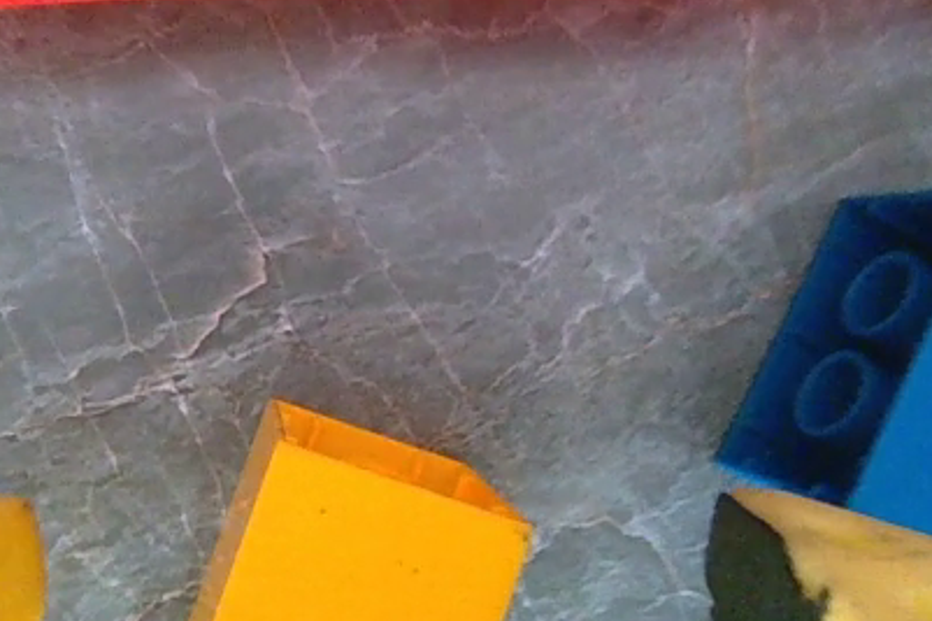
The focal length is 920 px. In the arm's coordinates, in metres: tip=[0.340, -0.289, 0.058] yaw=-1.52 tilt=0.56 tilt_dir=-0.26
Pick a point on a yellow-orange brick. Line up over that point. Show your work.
Yellow-orange brick: at (349, 594)
Going straight down, the gripper lands at: (351, 517)
Offset right in the image ≈ 0.000 m
Offset up in the image ≈ -0.009 m
Image right, in the arm's axes = (cos(yaw), sin(yaw)) = (cos(-1.52), sin(-1.52)) = (0.051, -0.999)
Image up, in the arm's axes = (-sin(yaw), cos(yaw)) = (0.999, 0.051)
Move = offset right · image right + offset up · image up = 0.000 · (0.051, -0.999) + (-0.009) · (0.999, 0.051) = (-0.009, 0.000) m
Goal = tip + move = (0.340, -0.289) + (-0.009, 0.000) = (0.331, -0.289) m
Distance to move = √((-0.009)² + 0.000²) = 0.009 m
Lined up before the move (within 0.02 m)? 0.009 < 0.02, so yes
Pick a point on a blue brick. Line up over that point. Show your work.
Blue brick: at (923, 363)
Going straight down, the gripper lands at: (351, 517)
Offset right in the image ≈ 0.072 m
Offset up in the image ≈ 0.014 m
Image right, in the arm's axes = (cos(yaw), sin(yaw)) = (cos(-1.52), sin(-1.52)) = (0.051, -0.999)
Image up, in the arm's axes = (-sin(yaw), cos(yaw)) = (0.999, 0.051)
Move = offset right · image right + offset up · image up = 0.072 · (0.051, -0.999) + 0.014 · (0.999, 0.051) = (0.018, -0.071) m
Goal = tip + move = (0.340, -0.289) + (0.018, -0.071) = (0.358, -0.360) m
Distance to move = √(0.018² + (-0.071)²) = 0.073 m
Lined up before the move (within 0.02 m)? 0.073 ≥ 0.02, so no
